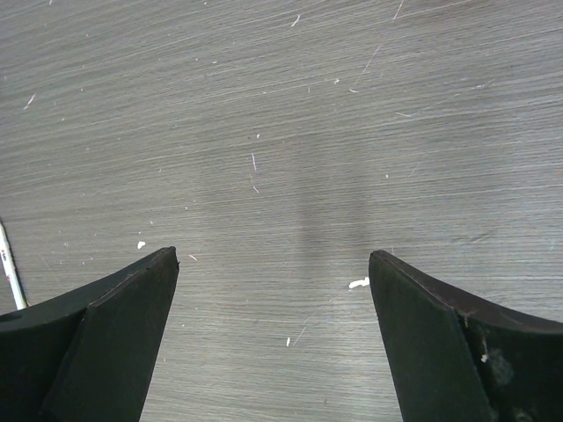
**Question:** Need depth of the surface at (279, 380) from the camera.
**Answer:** 12.6 inches

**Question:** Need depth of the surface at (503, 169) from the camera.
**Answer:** 10.5 inches

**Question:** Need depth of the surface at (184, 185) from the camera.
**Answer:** 13.9 inches

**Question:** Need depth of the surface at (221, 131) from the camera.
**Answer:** 13.5 inches

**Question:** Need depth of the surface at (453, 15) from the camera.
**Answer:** 11.0 inches

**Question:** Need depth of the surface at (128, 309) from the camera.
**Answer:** 4.0 inches

